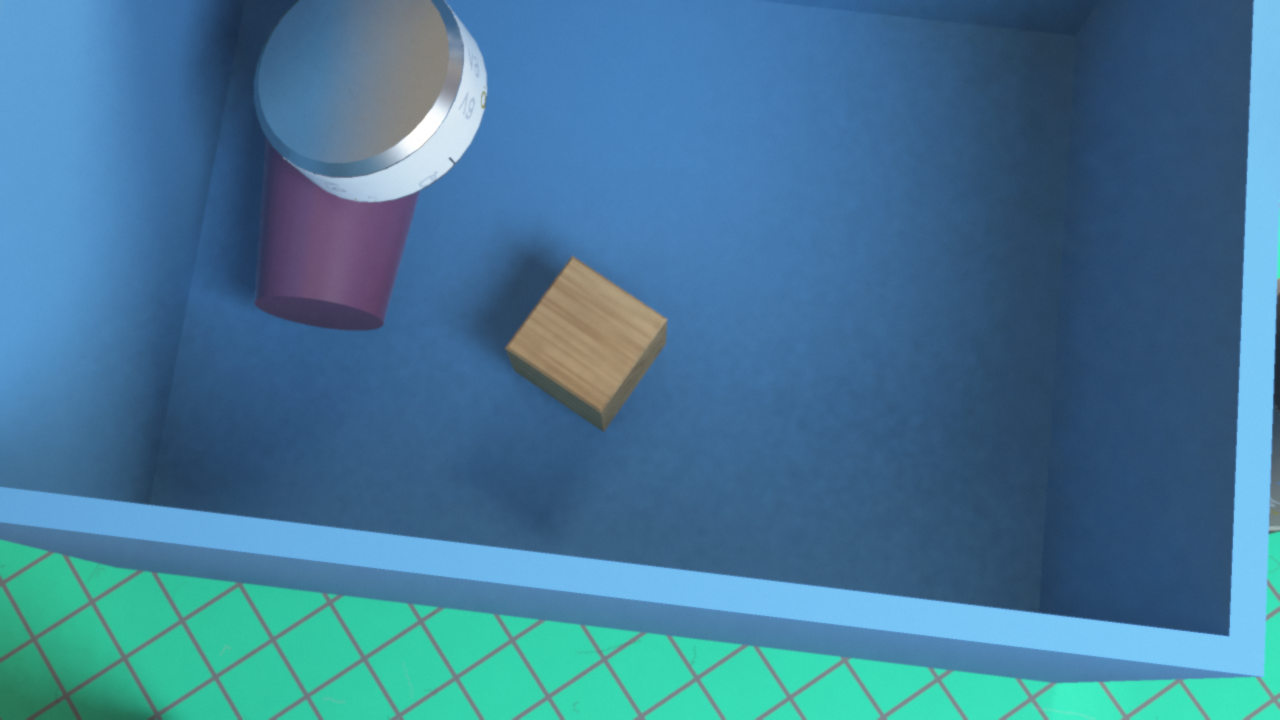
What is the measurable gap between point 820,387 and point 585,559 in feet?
0.833

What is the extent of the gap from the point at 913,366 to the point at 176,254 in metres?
0.320

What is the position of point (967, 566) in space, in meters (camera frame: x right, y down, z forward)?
(0.139, 0.087, 0.648)

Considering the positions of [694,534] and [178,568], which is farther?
[694,534]

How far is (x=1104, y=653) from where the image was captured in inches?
16.80

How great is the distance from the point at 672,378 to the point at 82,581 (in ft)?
0.872

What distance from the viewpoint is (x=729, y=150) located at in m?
0.688

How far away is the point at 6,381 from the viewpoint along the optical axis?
50.3 centimetres

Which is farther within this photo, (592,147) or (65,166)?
(592,147)

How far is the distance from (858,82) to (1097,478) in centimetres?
21.9

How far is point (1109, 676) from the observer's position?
528 millimetres

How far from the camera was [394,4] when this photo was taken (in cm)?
57.6

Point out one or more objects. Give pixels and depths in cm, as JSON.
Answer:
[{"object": "block", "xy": [587, 343], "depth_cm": 62.0}]

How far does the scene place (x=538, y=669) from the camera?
642 millimetres

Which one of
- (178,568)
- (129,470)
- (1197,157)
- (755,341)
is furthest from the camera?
(755,341)

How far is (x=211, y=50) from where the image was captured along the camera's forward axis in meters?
0.666

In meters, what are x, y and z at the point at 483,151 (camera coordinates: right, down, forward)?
(-0.070, -0.094, 0.688)

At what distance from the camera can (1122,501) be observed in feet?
1.783
